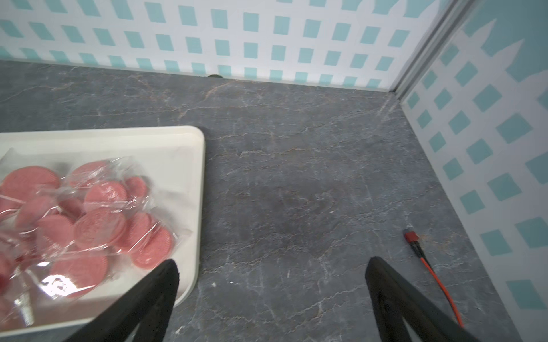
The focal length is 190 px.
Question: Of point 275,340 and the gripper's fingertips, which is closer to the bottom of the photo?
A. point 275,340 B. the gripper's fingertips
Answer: A

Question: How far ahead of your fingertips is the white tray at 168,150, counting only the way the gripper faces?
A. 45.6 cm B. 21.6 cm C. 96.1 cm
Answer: B

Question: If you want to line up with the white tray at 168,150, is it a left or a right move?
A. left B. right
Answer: A

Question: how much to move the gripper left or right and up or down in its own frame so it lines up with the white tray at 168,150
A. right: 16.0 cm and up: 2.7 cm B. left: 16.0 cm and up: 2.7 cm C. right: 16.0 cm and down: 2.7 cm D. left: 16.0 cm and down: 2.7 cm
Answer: D

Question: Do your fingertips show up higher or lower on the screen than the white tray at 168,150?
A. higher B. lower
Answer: B

